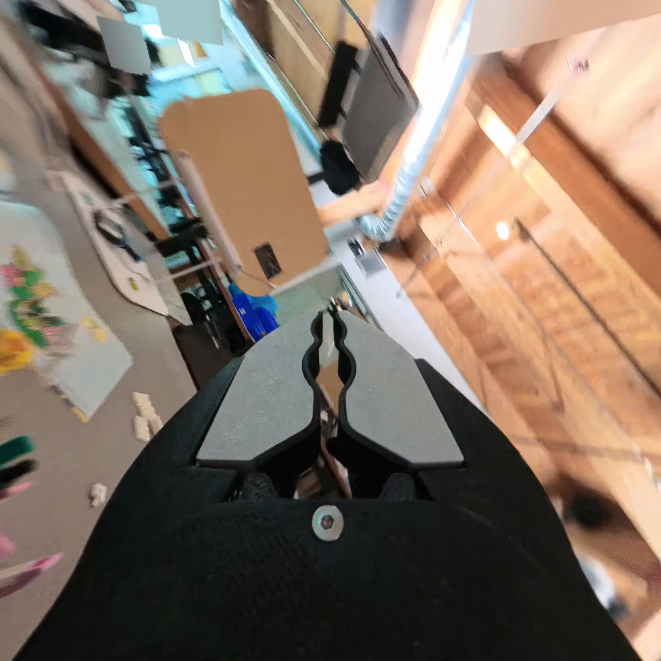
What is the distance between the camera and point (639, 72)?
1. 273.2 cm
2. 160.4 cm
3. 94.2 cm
2. 160.4 cm
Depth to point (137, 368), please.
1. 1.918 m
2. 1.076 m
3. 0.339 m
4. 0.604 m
3. 0.339 m
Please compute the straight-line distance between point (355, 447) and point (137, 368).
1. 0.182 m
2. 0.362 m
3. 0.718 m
2. 0.362 m
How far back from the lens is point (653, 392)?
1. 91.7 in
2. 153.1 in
1. 91.7 in
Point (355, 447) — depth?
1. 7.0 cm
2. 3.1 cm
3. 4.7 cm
1. 7.0 cm
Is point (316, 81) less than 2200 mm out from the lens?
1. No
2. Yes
1. No
